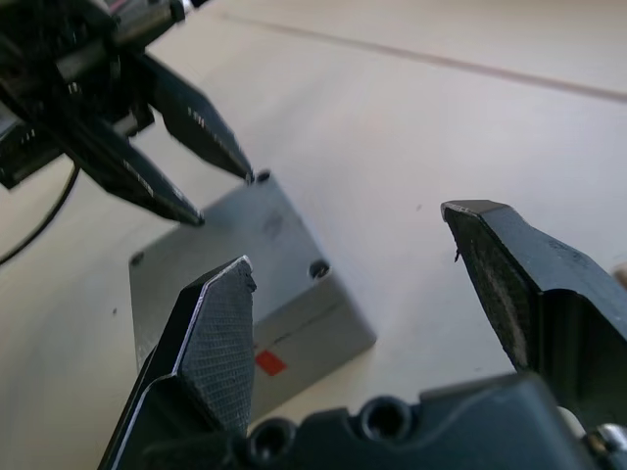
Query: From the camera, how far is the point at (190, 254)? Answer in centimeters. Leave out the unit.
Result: 15.3
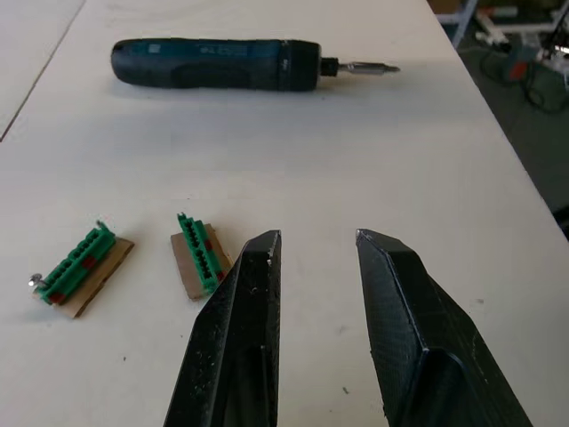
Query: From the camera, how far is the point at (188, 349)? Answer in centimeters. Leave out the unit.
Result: 6.2
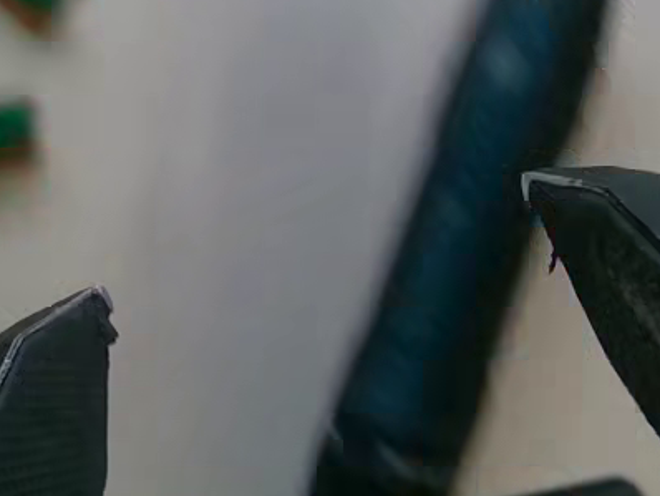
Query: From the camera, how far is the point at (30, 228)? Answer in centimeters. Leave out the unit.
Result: 19.6
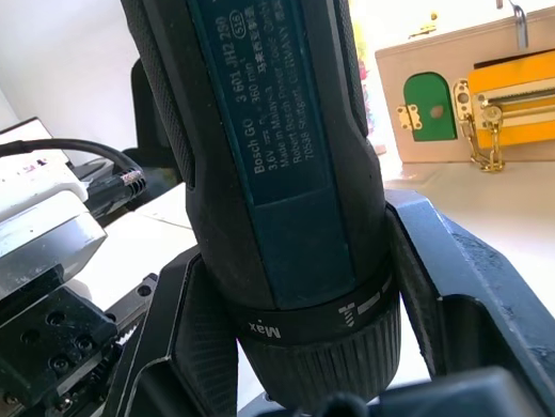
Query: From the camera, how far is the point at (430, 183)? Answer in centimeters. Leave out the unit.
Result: 41.5
